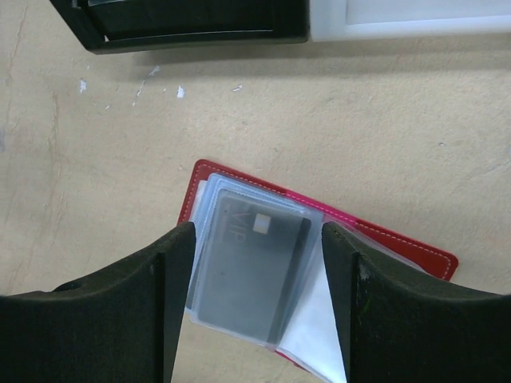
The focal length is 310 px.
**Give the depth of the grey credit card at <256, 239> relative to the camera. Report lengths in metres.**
~0.185 m

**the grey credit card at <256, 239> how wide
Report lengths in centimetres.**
~5.9 cm

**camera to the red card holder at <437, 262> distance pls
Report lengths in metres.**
~0.176 m

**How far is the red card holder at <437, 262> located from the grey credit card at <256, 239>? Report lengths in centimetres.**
~10.3 cm

